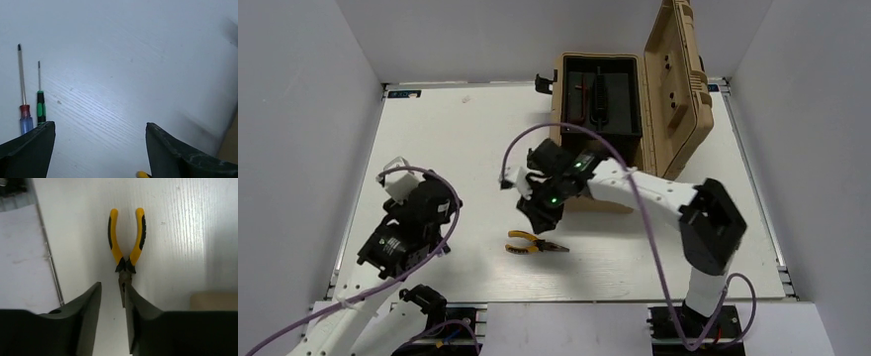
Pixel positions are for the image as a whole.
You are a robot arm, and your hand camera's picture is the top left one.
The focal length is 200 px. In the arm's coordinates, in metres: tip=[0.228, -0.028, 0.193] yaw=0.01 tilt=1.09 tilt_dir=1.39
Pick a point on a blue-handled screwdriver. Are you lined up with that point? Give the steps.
Blue-handled screwdriver: pixel (23, 101)
Where the gripper would land if it went straight down: (63, 132)
Offset right in the picture ≈ -0.063 m
Offset up in the picture ≈ 0.045 m
Picture right, in the arm's axes = (cos(yaw), sin(yaw)) = (cos(0.01), sin(0.01)) = (1.000, 0.010)
Picture up, in the arm's axes = (-sin(yaw), cos(yaw)) = (-0.010, 1.000)
Move = offset right · picture right + offset up · picture up = -0.063 · (1.000, 0.010) + 0.045 · (-0.010, 1.000) = (-0.063, 0.044) m
Target = tip + move = (0.228, -0.028) + (-0.063, 0.044) = (0.165, 0.016) m
Distance to move = √((-0.063)² + 0.044²) = 0.077 m
Lined up (within 0.02 m)? 0.077 ≥ 0.02, so no
